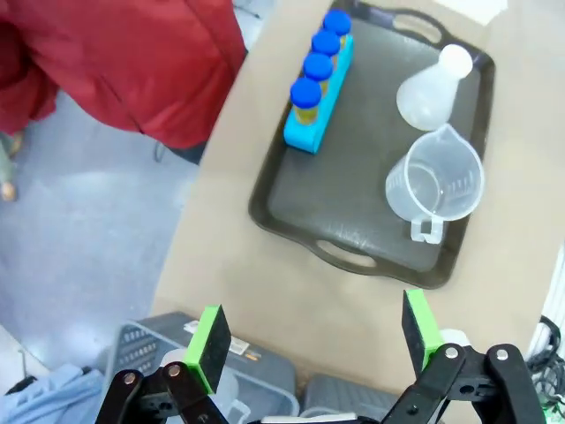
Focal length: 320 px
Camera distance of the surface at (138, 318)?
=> 140.8 cm.
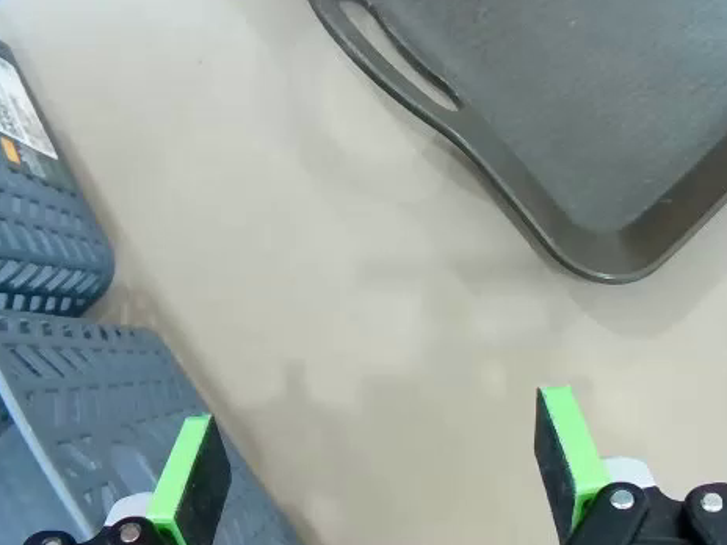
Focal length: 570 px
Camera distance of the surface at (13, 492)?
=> 26.6 cm.
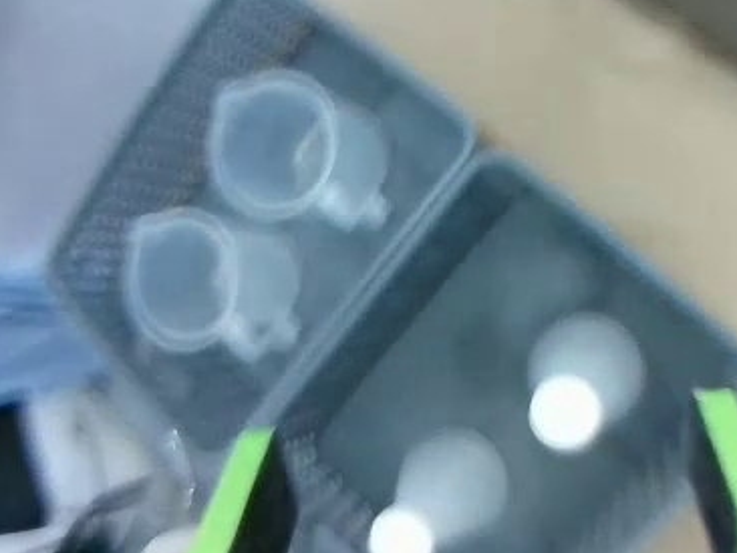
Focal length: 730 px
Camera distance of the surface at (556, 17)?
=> 52.6 cm.
